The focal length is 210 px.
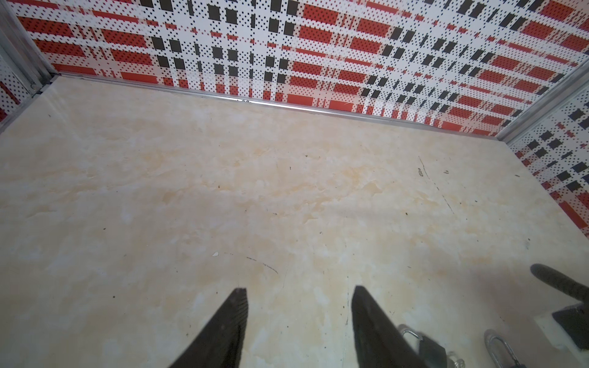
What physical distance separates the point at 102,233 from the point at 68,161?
0.435 ft

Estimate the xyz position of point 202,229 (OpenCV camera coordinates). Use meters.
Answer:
(-0.136, 0.063, 0.292)

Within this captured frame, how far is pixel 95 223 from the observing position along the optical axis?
26.8 cm

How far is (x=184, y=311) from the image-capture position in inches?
9.35

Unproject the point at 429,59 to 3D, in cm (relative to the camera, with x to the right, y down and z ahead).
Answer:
(31.1, -27.2, 49.2)

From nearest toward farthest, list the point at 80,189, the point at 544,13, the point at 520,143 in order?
1. the point at 80,189
2. the point at 544,13
3. the point at 520,143

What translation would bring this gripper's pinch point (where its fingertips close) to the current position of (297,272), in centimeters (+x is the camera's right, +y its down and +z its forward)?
(-0.2, 6.7, 19.5)

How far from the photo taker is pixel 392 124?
21.59 inches

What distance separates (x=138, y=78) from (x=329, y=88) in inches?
17.15

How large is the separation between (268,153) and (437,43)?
1.456 feet

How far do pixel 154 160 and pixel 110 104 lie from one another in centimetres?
15.7

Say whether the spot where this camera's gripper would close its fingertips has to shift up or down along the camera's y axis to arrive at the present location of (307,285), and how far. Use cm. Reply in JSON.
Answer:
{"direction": "down", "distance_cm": 8.1}

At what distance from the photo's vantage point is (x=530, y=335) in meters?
0.310

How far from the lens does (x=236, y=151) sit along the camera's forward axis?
384 millimetres

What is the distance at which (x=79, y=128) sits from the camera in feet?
1.113

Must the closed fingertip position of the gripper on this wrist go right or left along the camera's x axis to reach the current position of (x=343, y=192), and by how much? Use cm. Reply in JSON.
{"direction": "right", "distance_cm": 8.3}

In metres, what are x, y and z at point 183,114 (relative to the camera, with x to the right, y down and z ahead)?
(-0.226, -0.124, 0.406)

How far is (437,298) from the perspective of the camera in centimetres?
31.1

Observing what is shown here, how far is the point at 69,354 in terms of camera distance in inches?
7.88

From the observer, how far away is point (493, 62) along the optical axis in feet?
1.645

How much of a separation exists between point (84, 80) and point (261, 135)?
0.351 metres

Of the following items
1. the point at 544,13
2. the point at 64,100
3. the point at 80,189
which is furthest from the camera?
the point at 544,13

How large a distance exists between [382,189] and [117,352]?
42.9 cm

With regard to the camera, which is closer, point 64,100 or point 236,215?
point 236,215

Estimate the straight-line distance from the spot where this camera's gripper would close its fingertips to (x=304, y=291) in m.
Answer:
0.202

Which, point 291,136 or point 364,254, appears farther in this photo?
point 291,136
